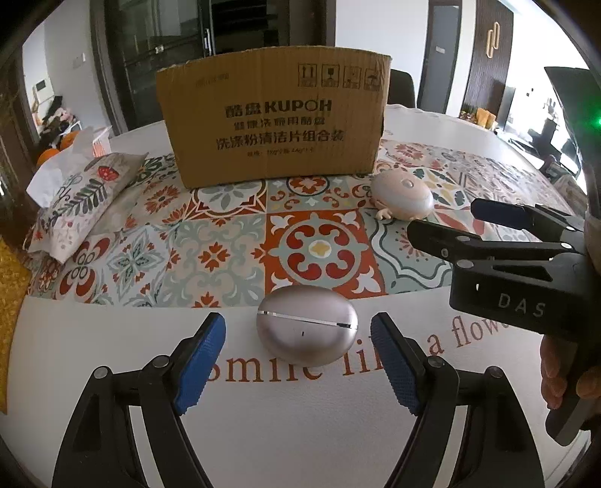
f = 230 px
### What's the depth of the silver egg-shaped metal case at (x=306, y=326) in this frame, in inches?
about 5 inches

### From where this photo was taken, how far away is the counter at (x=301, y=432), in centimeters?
about 11 centimeters

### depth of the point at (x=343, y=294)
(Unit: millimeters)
about 170 millimeters

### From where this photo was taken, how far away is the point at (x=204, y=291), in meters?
about 0.17 meters

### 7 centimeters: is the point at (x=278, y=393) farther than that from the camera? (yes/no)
yes

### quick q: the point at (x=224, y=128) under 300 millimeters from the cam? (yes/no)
yes

